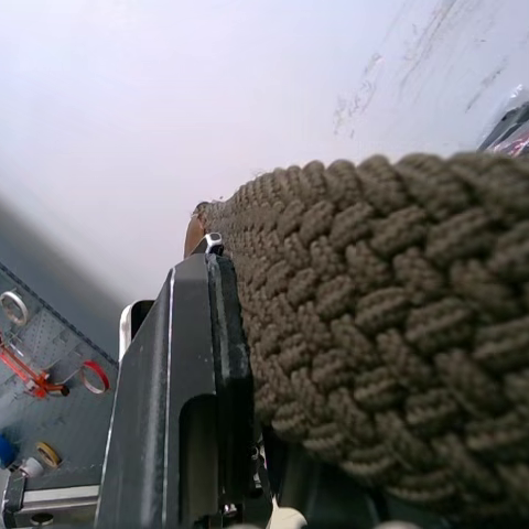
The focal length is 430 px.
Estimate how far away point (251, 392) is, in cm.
6.1
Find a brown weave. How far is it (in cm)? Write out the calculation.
Pixel: (401, 285)
Opposite edges: (379, 157), (384, 487)
Apparent size = sqrt((384 - 379)^2 + (487 - 157)^2) = 330 px
Actual size: about 4.5 cm
Depth = focal length * actual size / apparent size = 430 * 4.5 / 330 = 5.9 cm
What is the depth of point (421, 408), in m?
0.054
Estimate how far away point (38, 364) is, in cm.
90.5
